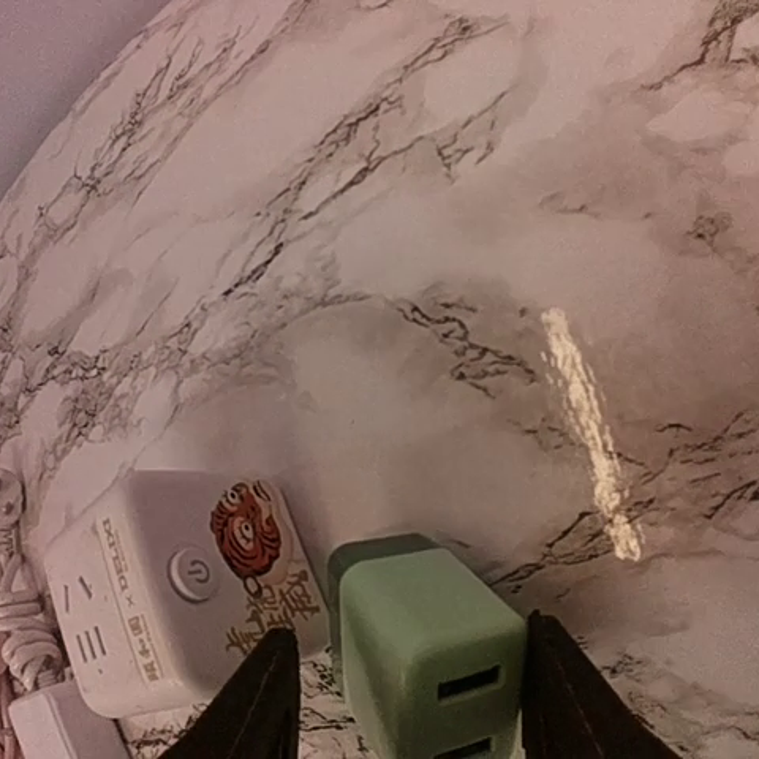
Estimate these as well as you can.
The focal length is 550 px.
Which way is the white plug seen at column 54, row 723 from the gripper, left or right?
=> left
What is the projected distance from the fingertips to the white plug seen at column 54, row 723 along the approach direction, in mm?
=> 29 mm
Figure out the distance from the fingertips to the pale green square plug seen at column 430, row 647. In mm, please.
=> 19 mm
